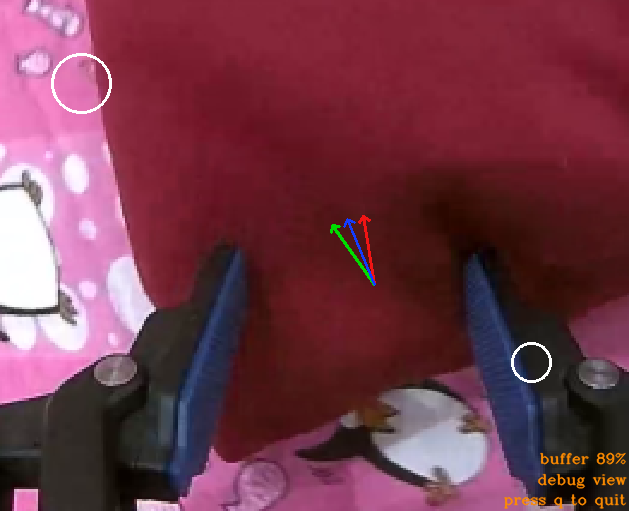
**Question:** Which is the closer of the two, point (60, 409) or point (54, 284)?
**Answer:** Point (60, 409).

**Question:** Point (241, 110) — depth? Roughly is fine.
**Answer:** About 123 mm.

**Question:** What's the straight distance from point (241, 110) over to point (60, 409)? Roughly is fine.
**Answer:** About 74 mm.

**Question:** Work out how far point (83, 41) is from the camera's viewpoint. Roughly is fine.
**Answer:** About 173 mm.

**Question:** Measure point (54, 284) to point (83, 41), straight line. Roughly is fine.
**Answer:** About 80 mm.

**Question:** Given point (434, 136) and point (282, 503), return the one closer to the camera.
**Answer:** Point (434, 136).

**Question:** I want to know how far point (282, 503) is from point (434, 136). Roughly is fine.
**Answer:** About 103 mm.

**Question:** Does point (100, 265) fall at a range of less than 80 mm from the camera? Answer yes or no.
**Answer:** No.

